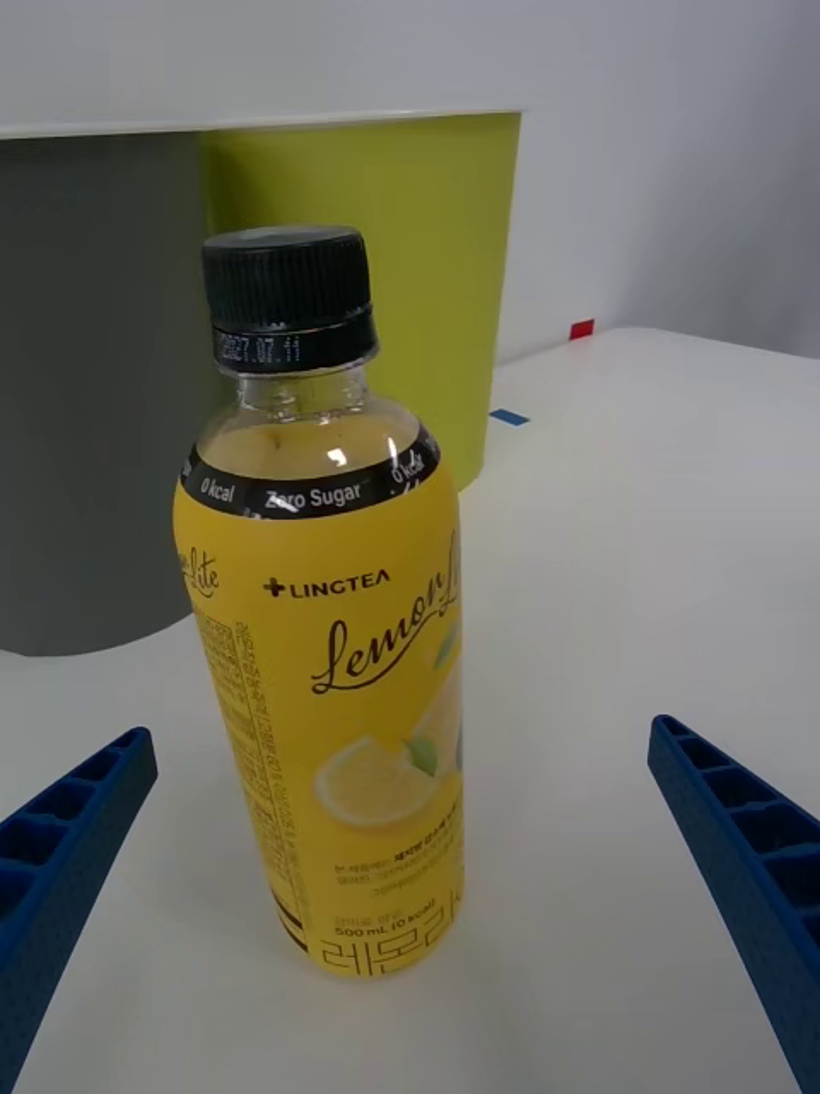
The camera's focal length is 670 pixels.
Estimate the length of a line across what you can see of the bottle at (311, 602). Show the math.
Physical size ≈ 5.8 cm
Edges: (193, 607), (460, 596)
Apparent size = sqrt((460 - 193)^2 + (607 - 596)^2) = 267 px
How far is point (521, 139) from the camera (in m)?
0.614
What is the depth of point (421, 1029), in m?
0.193
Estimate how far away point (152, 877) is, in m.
0.237
